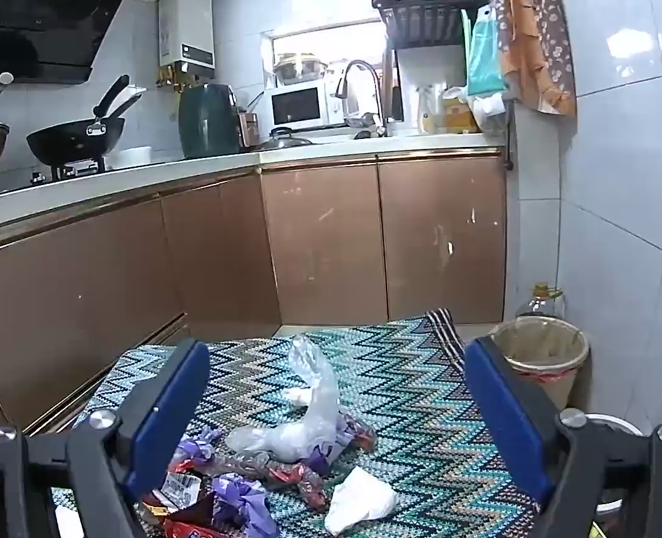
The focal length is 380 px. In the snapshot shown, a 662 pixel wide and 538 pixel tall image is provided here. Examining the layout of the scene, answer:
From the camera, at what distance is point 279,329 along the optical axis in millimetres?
1588

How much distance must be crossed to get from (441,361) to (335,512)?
302 millimetres

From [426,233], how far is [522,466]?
1298mm

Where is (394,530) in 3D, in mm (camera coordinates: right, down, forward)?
(56, 242, 283)

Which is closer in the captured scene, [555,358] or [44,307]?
[44,307]

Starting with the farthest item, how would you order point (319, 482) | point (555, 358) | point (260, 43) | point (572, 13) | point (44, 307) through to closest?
point (260, 43), point (555, 358), point (572, 13), point (44, 307), point (319, 482)

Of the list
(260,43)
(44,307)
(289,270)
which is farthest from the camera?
(260,43)

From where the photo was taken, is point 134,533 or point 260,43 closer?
point 134,533

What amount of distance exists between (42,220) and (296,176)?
97.5cm

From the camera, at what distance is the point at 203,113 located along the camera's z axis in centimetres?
137.4

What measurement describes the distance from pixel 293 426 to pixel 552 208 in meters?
1.04

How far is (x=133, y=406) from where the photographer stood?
82 mm

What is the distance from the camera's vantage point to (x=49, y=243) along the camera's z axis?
0.53 metres

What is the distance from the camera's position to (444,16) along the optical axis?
1.17m

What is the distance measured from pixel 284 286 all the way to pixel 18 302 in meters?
1.12

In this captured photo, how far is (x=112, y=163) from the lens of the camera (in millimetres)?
1171

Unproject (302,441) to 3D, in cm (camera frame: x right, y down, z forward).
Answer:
(-2.9, 17.3, 35.2)

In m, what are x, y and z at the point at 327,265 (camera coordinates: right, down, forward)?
(-0.012, -0.012, 1.457)

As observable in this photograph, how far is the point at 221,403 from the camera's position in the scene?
499 millimetres

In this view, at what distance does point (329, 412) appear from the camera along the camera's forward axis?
365mm

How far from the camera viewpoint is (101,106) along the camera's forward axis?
74.4cm

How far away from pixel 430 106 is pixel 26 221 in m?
1.70

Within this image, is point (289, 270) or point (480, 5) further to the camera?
point (289, 270)
